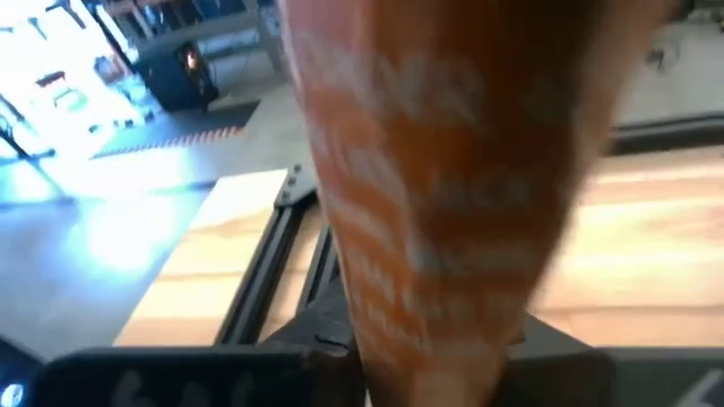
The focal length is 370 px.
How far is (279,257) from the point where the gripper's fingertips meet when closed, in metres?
0.214

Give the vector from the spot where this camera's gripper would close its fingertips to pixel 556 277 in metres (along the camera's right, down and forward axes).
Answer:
(0.112, 0.026, 0.124)

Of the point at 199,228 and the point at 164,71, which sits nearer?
the point at 199,228

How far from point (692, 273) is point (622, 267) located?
34mm

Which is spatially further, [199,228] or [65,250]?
[65,250]

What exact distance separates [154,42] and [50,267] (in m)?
1.698

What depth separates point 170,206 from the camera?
2.082 metres

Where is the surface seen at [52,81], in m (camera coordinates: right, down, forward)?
(-2.667, -1.068, 3.091)

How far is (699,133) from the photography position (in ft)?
0.894

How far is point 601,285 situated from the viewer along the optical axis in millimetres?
221

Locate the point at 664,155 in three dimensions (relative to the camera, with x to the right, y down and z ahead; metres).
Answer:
(0.230, -0.040, 0.279)

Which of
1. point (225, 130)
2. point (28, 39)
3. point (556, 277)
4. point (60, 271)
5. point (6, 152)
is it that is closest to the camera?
point (556, 277)

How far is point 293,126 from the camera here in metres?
2.312

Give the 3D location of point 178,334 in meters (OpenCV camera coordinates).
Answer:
(-0.148, 0.101, 0.288)

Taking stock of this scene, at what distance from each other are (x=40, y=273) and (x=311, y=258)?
2.456 meters

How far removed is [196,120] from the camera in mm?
2827

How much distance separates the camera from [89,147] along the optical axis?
119.39 inches

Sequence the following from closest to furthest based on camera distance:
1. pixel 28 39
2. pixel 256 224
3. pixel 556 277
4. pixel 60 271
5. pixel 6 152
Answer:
1. pixel 556 277
2. pixel 256 224
3. pixel 60 271
4. pixel 28 39
5. pixel 6 152

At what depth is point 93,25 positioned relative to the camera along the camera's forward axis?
277.7cm

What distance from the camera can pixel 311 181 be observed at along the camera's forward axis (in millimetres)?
353

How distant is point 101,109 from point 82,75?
0.294 meters

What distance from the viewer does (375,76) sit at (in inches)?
1.51

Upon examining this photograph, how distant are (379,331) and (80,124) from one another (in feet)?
13.171

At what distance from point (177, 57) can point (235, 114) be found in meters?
0.569

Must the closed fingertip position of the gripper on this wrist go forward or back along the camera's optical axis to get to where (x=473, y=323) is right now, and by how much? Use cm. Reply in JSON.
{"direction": "back", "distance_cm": 6.0}

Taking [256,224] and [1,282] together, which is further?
[1,282]

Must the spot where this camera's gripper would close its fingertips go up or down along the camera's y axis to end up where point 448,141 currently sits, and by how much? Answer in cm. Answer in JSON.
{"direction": "up", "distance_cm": 2.6}
